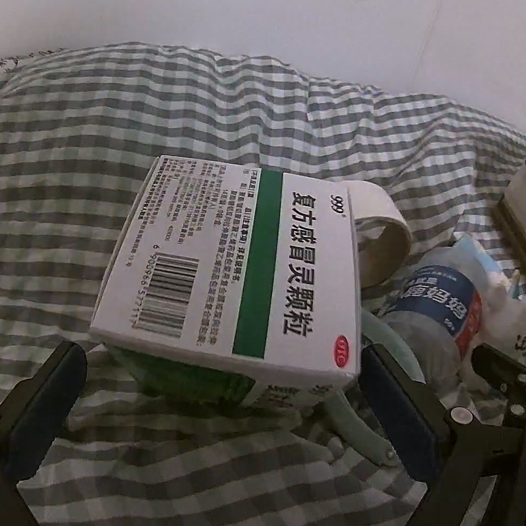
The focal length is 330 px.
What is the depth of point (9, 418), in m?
0.06
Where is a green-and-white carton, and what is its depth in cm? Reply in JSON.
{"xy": [229, 299], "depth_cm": 8.7}
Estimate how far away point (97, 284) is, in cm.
18.4
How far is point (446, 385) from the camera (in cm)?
12.8
